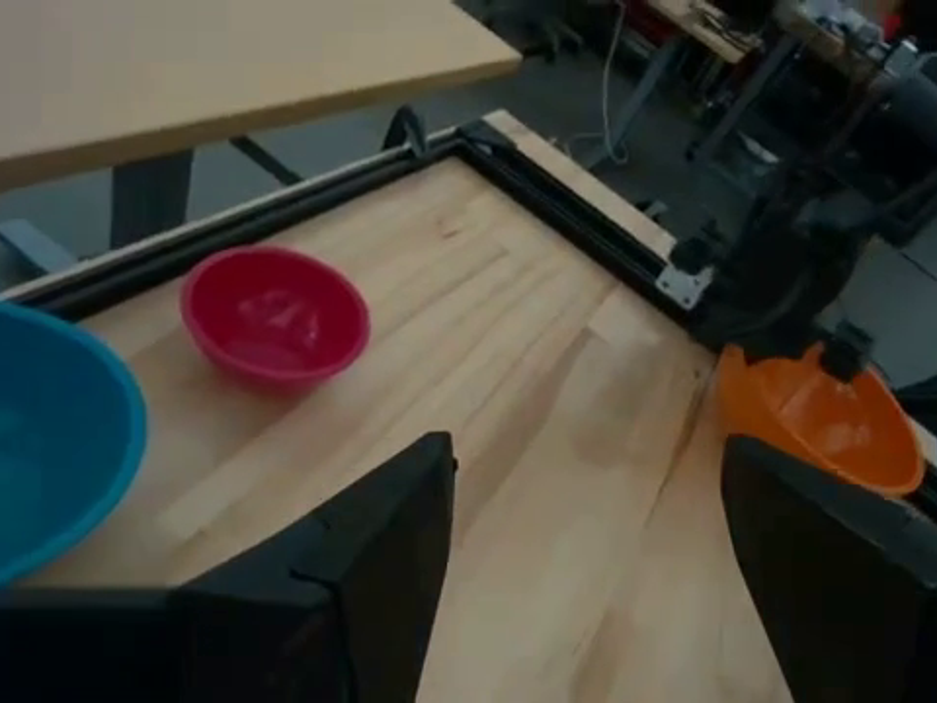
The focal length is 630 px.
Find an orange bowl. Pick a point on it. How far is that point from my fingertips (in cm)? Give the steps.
Where the fingertips would meet: at (603, 469), depth ≈ 11.0 cm
Orange bowl: at (824, 418), depth ≈ 63.3 cm
Ahead = object depth − fingertip depth = 63.3 − 11.0 = 52.3 cm
Right of the fingertips ≈ 27.1 cm
Down from the fingertips ≈ 4.2 cm
Total distance = √(ahead² + right² + down²) = √(52.3² + 27.1² + 4.2²) = 59.1 cm
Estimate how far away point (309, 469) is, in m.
0.407
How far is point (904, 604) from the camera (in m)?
0.063
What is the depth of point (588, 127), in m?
3.192
